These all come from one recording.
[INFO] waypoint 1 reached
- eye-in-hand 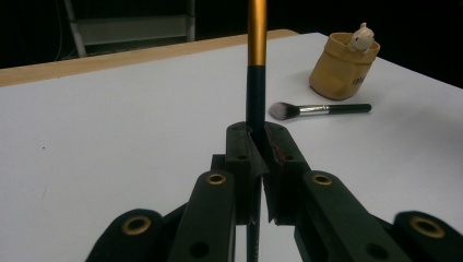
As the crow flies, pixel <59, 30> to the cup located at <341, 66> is 159.4 cm.
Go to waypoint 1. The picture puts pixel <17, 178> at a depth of 18.9 cm.
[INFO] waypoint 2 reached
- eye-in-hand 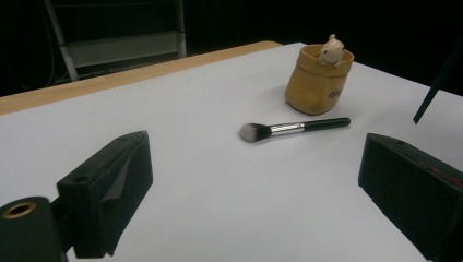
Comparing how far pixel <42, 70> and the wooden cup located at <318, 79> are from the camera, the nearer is the wooden cup located at <318, 79>.
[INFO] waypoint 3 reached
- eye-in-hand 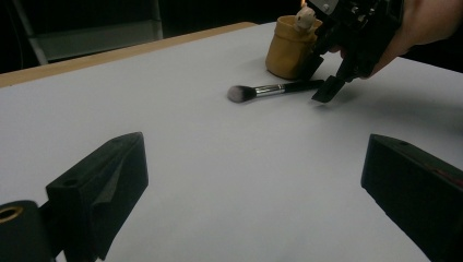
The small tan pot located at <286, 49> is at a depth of 34.9 cm.
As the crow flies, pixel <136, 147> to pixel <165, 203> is 11.9 cm.
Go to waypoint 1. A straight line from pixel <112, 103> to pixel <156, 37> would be 155.1 cm long.
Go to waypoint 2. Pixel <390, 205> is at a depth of 7.8 cm.
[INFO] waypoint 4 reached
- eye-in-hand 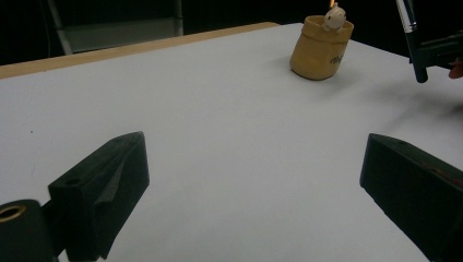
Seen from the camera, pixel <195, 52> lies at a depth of 41.8 cm.
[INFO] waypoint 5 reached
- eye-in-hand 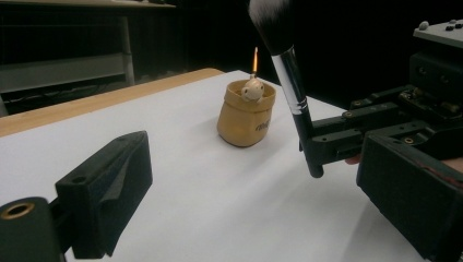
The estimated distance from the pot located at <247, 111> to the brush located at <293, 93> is 16.9 cm.
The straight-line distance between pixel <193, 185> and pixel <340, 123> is 17.3 cm.
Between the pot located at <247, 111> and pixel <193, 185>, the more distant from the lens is the pot located at <247, 111>.
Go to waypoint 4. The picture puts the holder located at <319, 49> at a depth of 34.1 cm.
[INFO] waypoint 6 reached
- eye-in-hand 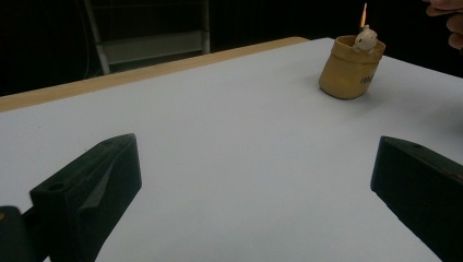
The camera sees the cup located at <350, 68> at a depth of 34.3 cm.
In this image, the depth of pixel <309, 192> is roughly 22.5 cm.
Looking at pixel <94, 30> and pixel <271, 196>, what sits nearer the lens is pixel <271, 196>.
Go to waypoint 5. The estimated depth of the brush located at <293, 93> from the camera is 15.3 cm.
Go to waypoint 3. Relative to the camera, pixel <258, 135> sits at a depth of 26.2 cm.
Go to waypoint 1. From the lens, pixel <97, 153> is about 22.1 cm away.
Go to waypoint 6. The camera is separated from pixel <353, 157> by 26.7 cm.
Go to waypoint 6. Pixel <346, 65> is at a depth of 34.3 cm.
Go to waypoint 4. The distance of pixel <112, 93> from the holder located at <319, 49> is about 28.8 cm.
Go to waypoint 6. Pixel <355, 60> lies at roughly 33.5 cm from the camera.
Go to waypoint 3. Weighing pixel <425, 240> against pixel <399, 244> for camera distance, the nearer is pixel <425, 240>.
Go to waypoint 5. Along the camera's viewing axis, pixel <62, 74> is 144.1 cm out.
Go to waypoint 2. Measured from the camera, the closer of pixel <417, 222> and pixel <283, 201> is pixel <417, 222>.
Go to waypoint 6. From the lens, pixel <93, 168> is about 6.2 cm away.
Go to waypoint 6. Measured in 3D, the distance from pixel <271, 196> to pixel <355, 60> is 24.3 cm.
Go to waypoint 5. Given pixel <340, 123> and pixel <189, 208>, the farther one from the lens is pixel <189, 208>.
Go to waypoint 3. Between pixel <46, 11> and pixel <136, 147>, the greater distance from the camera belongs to pixel <46, 11>.
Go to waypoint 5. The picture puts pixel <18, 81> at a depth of 130.5 cm.
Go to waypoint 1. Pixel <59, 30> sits 133.7 cm from the camera.
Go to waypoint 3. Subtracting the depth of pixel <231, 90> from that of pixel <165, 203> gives -12.2 cm.
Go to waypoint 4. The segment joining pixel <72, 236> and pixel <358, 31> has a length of 90.1 cm.
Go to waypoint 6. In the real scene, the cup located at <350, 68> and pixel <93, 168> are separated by 36.4 cm, point to point.
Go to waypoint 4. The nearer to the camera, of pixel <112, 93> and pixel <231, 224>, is pixel <231, 224>.
